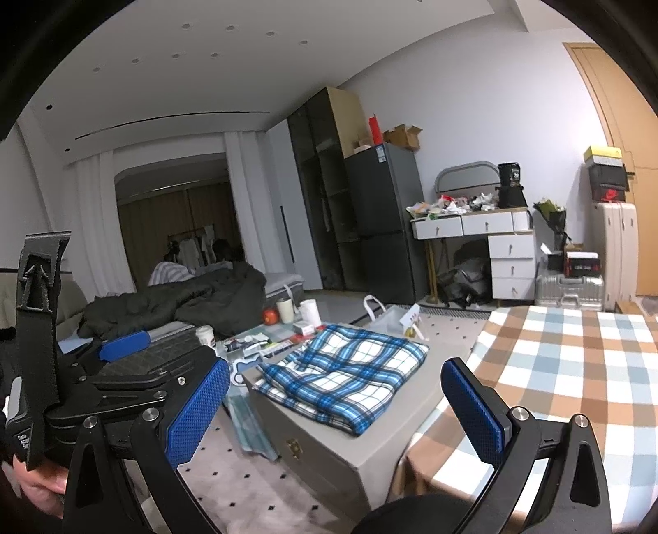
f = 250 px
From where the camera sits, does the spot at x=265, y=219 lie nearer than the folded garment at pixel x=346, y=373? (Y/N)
N.

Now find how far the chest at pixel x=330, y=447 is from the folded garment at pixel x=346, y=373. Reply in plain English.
distance from the folded garment at pixel x=346, y=373 to the chest at pixel x=330, y=447 is roughly 14.1 cm

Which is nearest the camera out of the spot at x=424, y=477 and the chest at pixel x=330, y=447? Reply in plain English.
In the comparison between the spot at x=424, y=477 and the chest at pixel x=330, y=447, the closer to the camera is the spot at x=424, y=477.

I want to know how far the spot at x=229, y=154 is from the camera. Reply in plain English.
Along the camera's viewing axis, the spot at x=229, y=154 is 250.7 cm out.

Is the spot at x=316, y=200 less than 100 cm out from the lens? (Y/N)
N.

